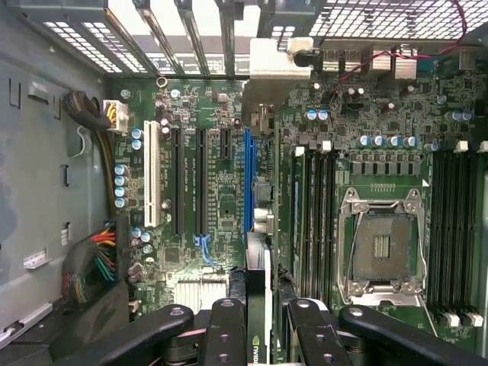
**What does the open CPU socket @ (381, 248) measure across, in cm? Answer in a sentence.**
The width across the open CPU socket @ (381, 248) works out to 7.5 centimeters.

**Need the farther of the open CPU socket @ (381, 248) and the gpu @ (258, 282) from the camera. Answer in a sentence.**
As for the open CPU socket @ (381, 248) and the gpu @ (258, 282), the farther away is the open CPU socket.

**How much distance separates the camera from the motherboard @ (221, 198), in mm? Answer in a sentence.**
The distance between the lens and the motherboard @ (221, 198) is 257 millimeters.

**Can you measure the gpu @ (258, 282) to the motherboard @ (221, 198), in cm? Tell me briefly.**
The gpu @ (258, 282) and the motherboard @ (221, 198) are 13.4 centimeters apart.

